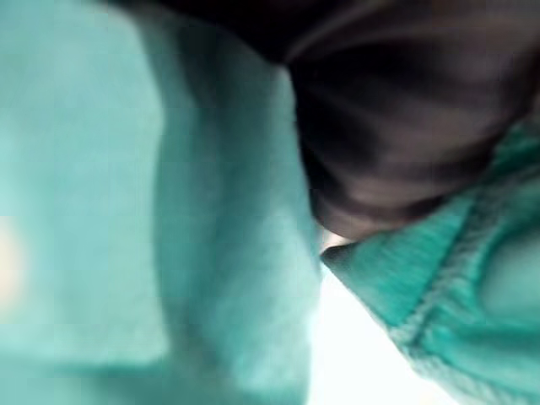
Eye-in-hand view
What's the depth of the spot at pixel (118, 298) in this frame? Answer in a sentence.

Looking through the camera, the spot at pixel (118, 298) is about 54 mm away.

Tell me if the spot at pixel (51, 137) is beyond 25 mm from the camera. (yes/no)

Yes

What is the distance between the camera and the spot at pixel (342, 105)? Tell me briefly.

The depth of the spot at pixel (342, 105) is 63 mm.

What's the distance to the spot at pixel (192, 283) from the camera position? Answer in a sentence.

Seen from the camera, the spot at pixel (192, 283) lies at a depth of 62 mm.

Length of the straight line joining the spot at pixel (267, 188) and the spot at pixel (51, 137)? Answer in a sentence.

The 3D distance between the spot at pixel (267, 188) and the spot at pixel (51, 137) comes to 44 mm.

